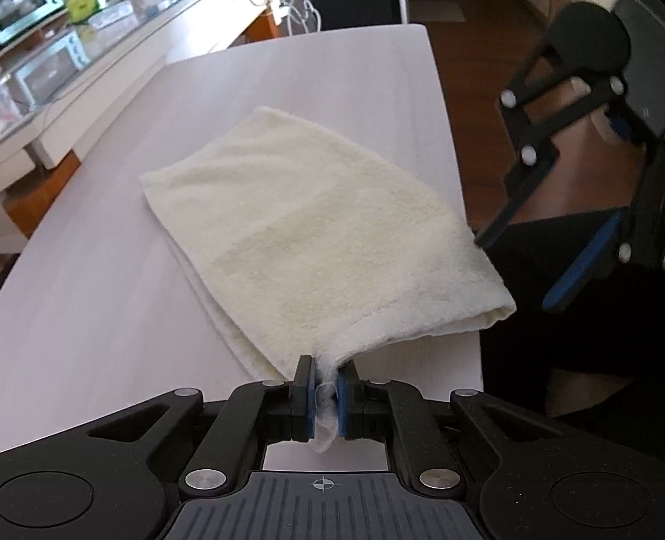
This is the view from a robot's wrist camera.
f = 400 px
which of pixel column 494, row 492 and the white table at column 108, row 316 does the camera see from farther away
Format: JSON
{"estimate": "white table at column 108, row 316"}
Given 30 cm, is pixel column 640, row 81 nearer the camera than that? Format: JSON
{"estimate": true}
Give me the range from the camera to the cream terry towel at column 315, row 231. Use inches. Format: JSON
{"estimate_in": 8.9}
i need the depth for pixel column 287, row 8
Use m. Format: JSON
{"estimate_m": 1.028}
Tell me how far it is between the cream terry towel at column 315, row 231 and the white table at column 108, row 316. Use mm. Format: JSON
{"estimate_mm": 147}
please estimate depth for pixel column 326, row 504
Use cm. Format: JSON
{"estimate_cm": 5.5}
